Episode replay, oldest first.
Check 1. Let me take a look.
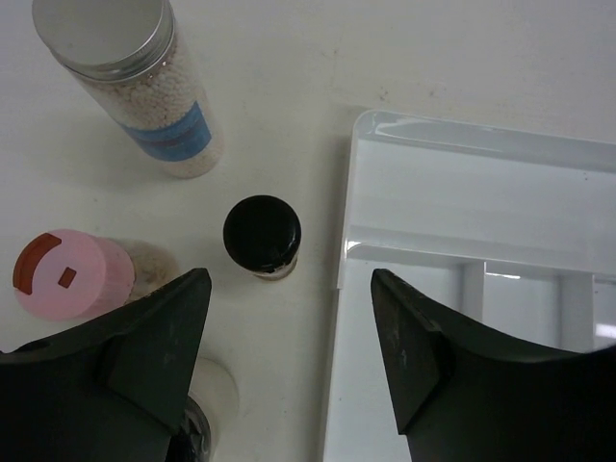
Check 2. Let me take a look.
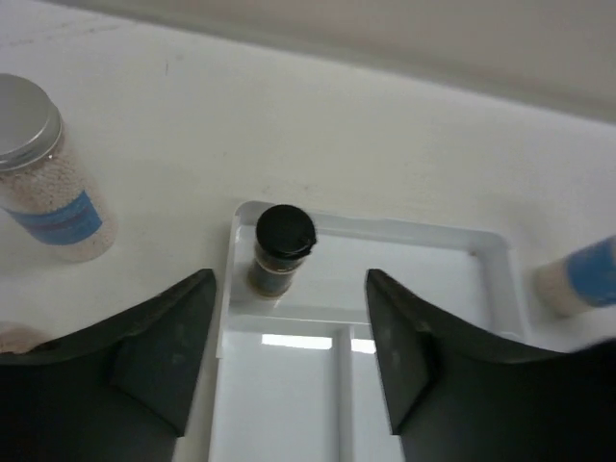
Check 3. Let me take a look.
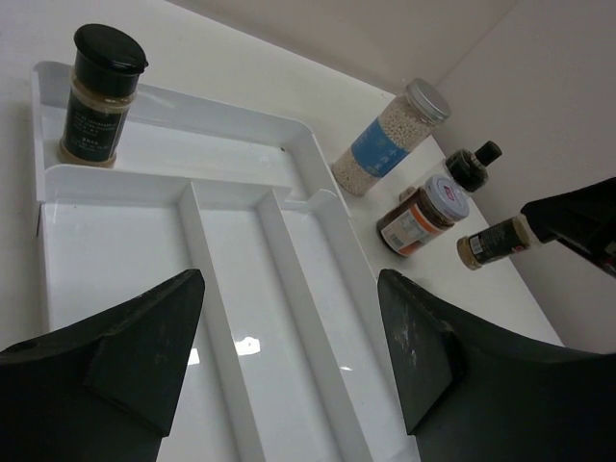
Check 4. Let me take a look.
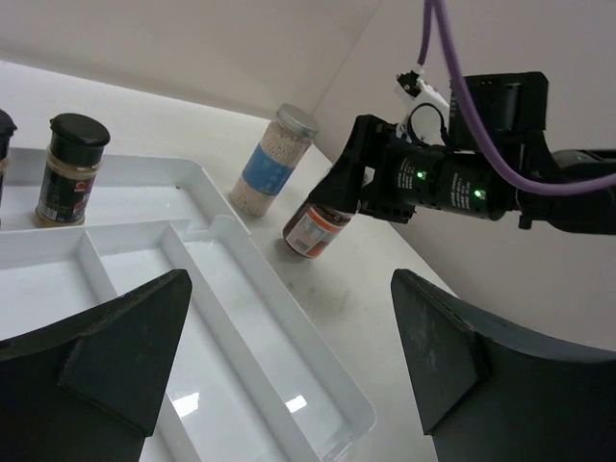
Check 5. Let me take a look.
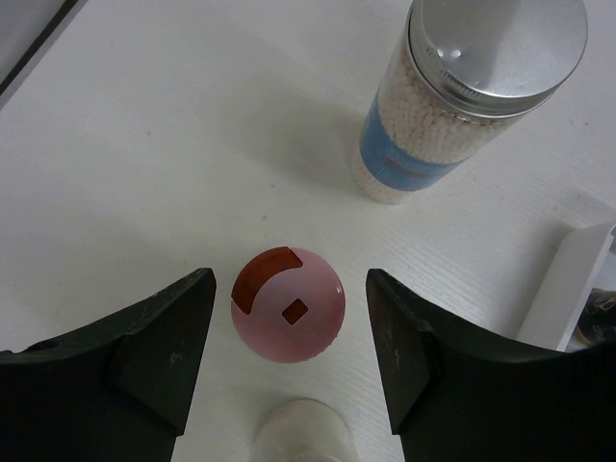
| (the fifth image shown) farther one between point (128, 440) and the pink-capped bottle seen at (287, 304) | the pink-capped bottle seen at (287, 304) |
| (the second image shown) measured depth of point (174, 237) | 345 millimetres |
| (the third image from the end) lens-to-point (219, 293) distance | 268 millimetres |
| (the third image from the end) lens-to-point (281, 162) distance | 441 millimetres |
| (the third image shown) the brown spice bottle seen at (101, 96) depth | 238 millimetres |
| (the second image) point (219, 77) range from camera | 439 millimetres |
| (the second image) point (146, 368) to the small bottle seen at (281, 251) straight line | 160 millimetres |
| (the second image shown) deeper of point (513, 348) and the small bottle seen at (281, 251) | the small bottle seen at (281, 251) |
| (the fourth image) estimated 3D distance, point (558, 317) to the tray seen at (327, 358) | 511 millimetres |
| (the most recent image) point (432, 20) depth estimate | 122 millimetres |
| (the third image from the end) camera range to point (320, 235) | 405 millimetres |
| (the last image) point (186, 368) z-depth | 118 millimetres |
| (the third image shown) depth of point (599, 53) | 624 millimetres |
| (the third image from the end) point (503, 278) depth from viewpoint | 612 millimetres |
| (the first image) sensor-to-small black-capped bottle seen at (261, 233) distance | 192 millimetres |
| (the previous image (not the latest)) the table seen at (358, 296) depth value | 525 millimetres |
